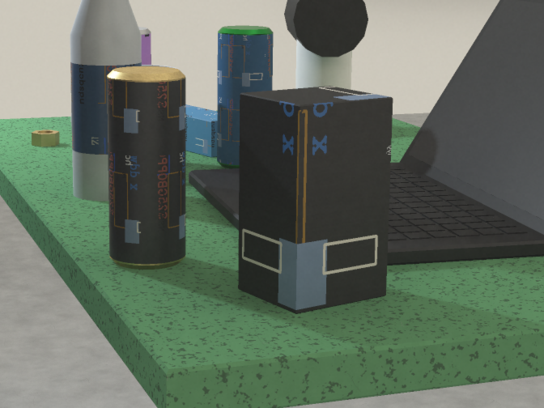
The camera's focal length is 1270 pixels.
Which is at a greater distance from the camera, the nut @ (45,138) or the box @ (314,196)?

The nut is the farther one.

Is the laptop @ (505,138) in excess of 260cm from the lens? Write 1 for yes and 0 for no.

0

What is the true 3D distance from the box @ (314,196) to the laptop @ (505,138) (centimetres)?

33.7cm or so.

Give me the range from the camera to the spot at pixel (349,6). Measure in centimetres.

Roughly 138.6cm.

